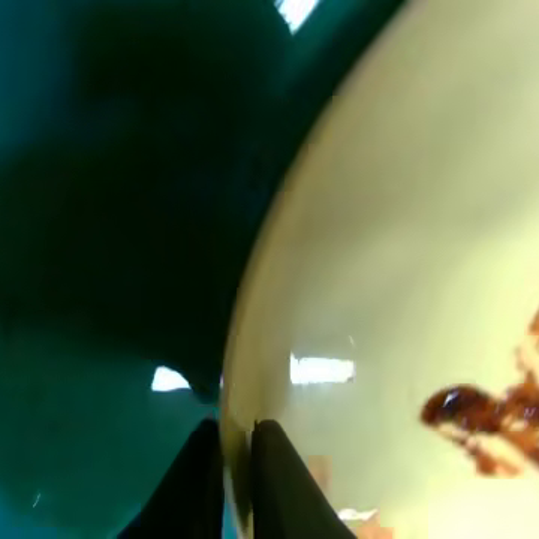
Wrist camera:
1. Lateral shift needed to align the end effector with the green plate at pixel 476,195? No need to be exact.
5 centimetres right
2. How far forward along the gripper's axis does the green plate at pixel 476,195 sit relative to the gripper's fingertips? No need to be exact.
2 centimetres
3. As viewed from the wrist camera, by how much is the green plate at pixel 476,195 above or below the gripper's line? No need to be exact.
4 centimetres up
